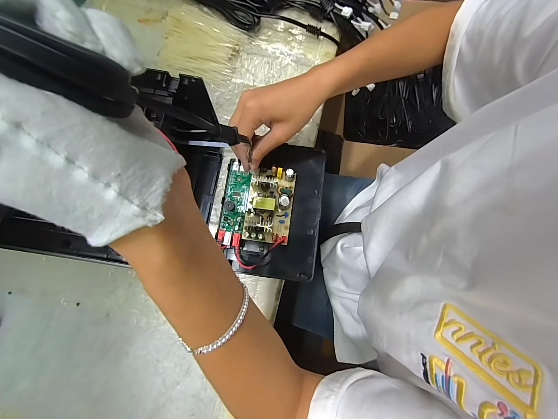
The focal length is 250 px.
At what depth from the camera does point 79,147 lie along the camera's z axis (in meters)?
0.08

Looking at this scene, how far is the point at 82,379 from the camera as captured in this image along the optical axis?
31.7 centimetres

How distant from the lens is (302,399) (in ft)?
0.73

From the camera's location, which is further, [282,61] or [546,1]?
[282,61]

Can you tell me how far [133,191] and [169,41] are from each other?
0.41 metres

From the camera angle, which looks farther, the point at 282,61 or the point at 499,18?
the point at 282,61

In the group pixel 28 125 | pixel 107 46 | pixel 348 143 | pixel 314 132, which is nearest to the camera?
pixel 28 125

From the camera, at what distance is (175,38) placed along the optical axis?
0.39 m

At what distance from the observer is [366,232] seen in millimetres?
377

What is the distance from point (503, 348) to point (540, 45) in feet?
0.87

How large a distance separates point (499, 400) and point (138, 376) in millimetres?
367

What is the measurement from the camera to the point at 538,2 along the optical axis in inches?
9.13

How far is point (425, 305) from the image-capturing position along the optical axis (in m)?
0.23

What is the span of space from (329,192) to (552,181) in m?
0.40

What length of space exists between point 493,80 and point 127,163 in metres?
0.38

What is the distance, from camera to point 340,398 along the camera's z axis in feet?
0.69

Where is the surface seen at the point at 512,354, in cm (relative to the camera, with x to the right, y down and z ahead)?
(15.8, 9.9, 17.0)

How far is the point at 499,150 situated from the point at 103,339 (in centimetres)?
49.1

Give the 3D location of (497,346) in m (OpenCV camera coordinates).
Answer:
(0.155, 0.097, 0.178)

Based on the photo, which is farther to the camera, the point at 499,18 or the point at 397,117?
the point at 397,117

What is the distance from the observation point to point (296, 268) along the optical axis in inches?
13.21

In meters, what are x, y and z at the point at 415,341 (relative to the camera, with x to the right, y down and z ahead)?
(0.115, 0.111, 0.211)

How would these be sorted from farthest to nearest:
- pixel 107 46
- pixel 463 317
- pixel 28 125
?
pixel 463 317 > pixel 107 46 > pixel 28 125
